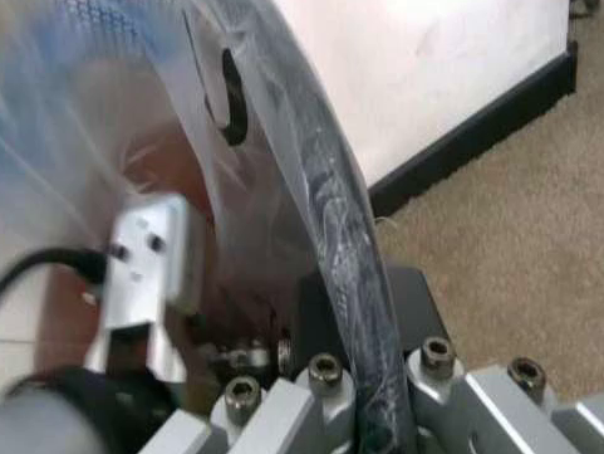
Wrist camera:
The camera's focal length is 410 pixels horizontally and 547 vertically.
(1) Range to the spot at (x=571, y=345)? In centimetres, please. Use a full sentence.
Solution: Looking through the camera, the spot at (x=571, y=345) is about 39.5 cm away.
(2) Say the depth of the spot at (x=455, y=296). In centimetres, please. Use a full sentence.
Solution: The picture puts the spot at (x=455, y=296) at a depth of 47.1 cm.
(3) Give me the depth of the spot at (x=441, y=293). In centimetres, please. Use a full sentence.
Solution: The scene depth at the spot at (x=441, y=293) is 48.0 cm.
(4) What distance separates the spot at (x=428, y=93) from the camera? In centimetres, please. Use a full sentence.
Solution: From the viewpoint of this photo, the spot at (x=428, y=93) is 49.3 cm away.
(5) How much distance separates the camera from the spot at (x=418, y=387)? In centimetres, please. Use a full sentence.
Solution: The spot at (x=418, y=387) sits 9.0 cm from the camera.
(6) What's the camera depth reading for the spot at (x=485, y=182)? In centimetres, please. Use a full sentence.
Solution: The spot at (x=485, y=182) appears at a camera distance of 53.1 cm.
